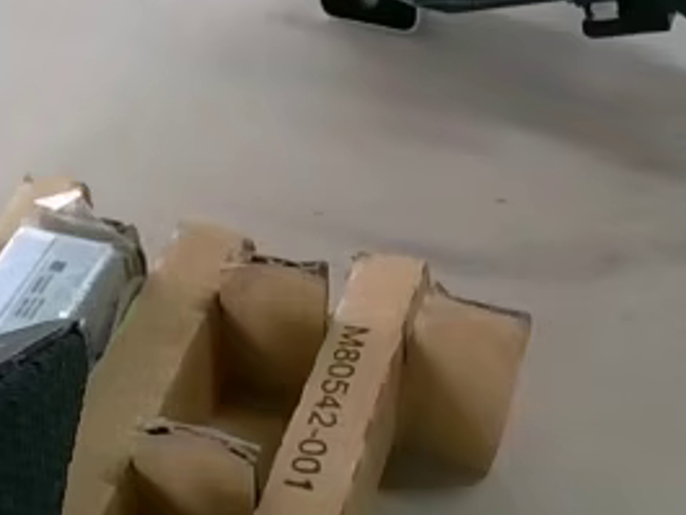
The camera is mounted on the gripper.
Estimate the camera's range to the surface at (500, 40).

Looks like 36.6 centimeters.

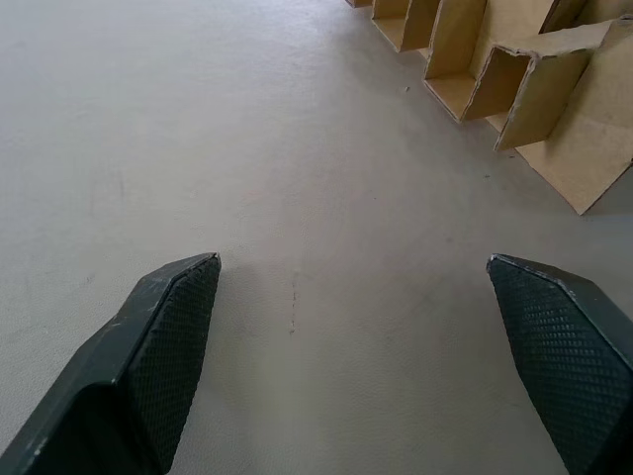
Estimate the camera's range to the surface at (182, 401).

Looks like 7.8 centimeters.

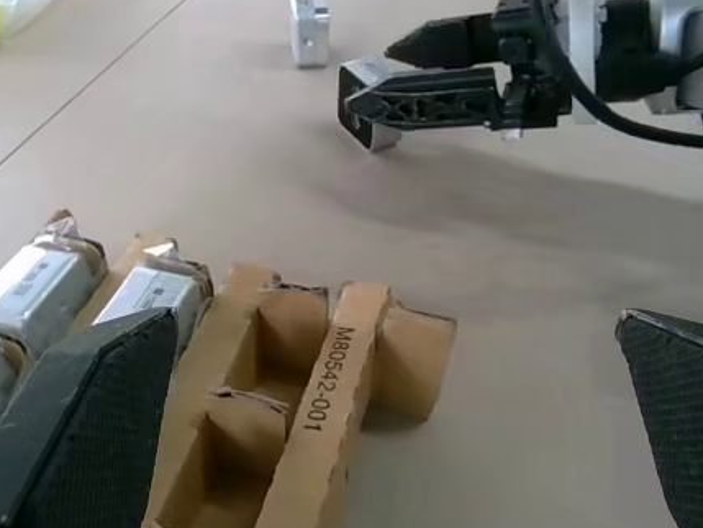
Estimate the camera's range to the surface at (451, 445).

Looks like 23.4 centimeters.

